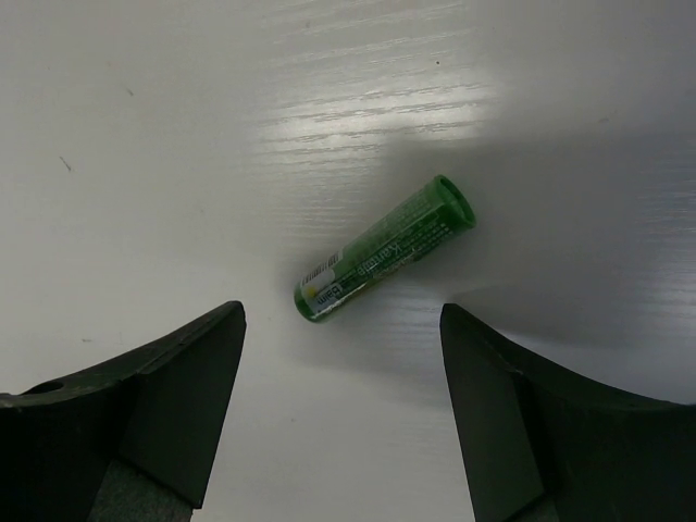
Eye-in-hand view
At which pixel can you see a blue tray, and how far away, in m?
I can't answer that: there isn't a blue tray in the photo.

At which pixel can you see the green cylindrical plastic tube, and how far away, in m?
x=386, y=247, 0.13 m

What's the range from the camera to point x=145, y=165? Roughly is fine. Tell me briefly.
Roughly 0.17 m from the viewpoint.

